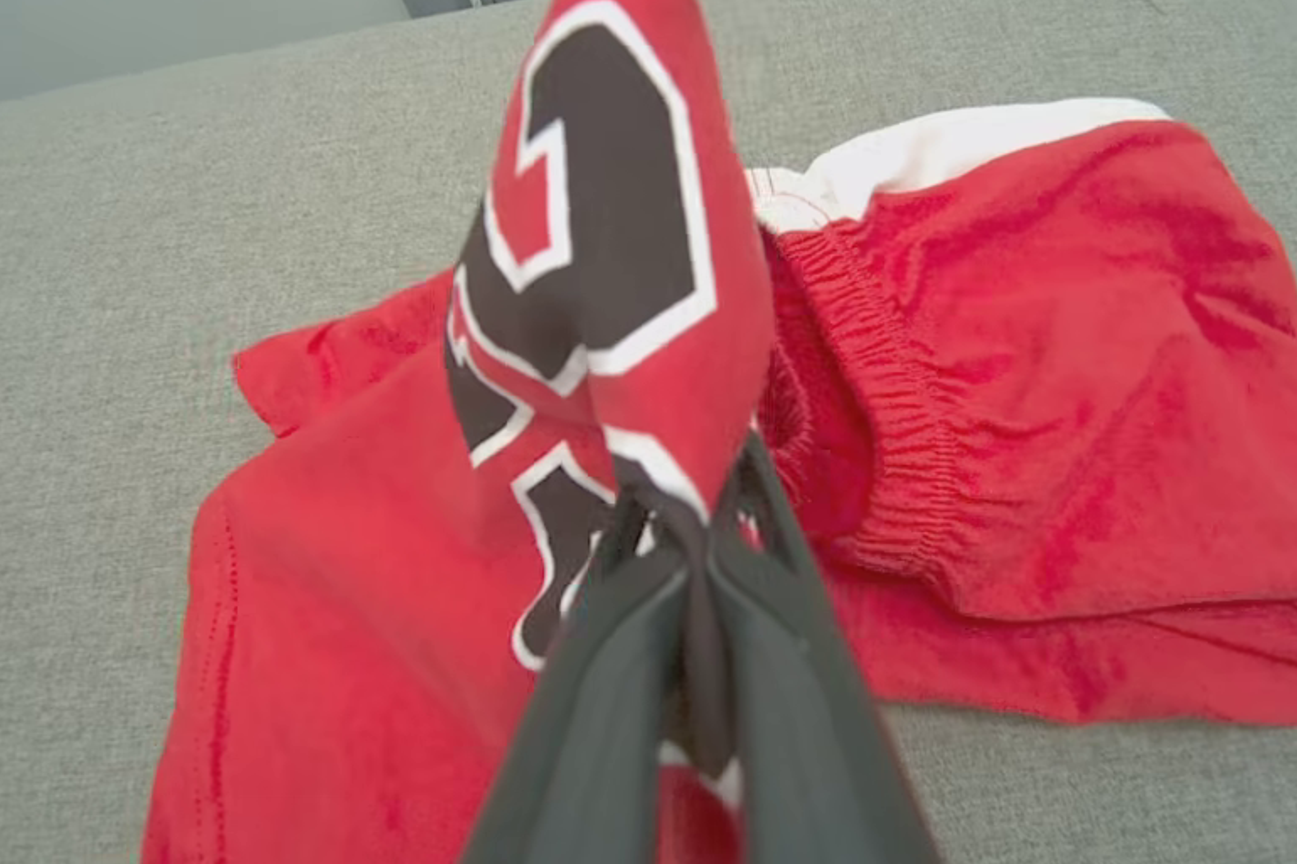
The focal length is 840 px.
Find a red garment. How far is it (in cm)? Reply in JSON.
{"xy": [1099, 519], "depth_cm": 18.2}
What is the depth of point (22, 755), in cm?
22.0
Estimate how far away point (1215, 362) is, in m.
0.201
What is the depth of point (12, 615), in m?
0.238
